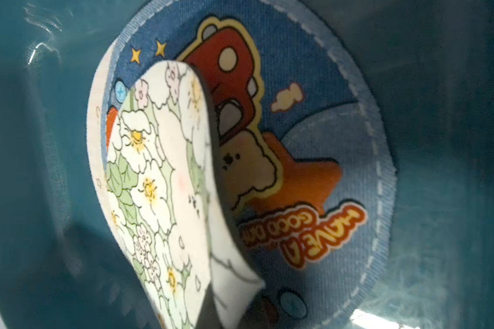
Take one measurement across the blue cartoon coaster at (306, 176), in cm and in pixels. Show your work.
Actual size ~ 16.0 cm
Edge pixels: (136, 15), (384, 262)
Size in pixels = sqrt((384 - 136)**2 + (262 - 15)**2) = 350 px
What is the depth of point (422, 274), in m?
0.102
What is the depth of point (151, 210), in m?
0.164
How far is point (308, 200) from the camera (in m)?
0.116
